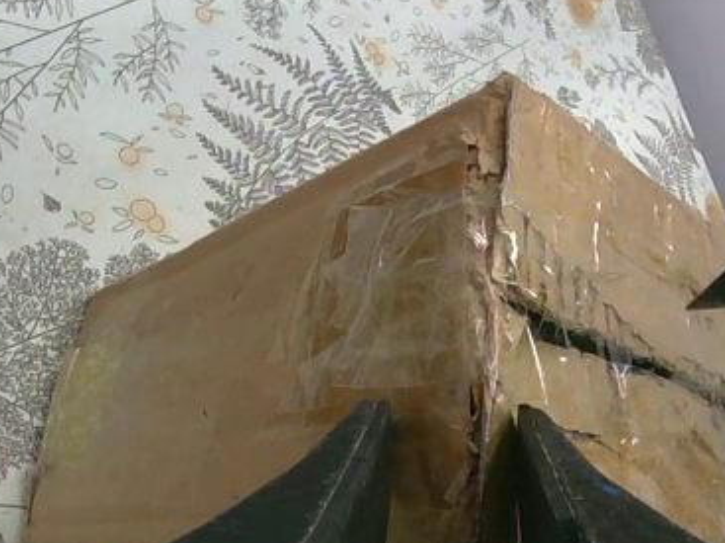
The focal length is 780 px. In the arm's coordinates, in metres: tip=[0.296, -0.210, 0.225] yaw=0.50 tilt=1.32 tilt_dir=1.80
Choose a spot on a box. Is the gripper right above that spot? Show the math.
Box: at (486, 265)
Where the gripper would land: (453, 420)
Offset right in the image ≈ -0.003 m
Offset up in the image ≈ 0.028 m
Image right, in the arm's axes = (cos(yaw), sin(yaw)) = (cos(0.50), sin(0.50)) = (0.878, 0.479)
Image up, in the arm's axes = (-sin(yaw), cos(yaw)) = (-0.479, 0.878)
Move = offset right × image right + offset up × image up = -0.003 × (0.878, 0.479) + 0.028 × (-0.479, 0.878) = (-0.016, 0.023) m
Target = tip + move = (0.296, -0.210) + (-0.016, 0.023) = (0.280, -0.187) m
Distance to move = √((-0.016)² + 0.023²) = 0.028 m
Lined up (within 0.02 m)? 0.028 ≥ 0.02, so no
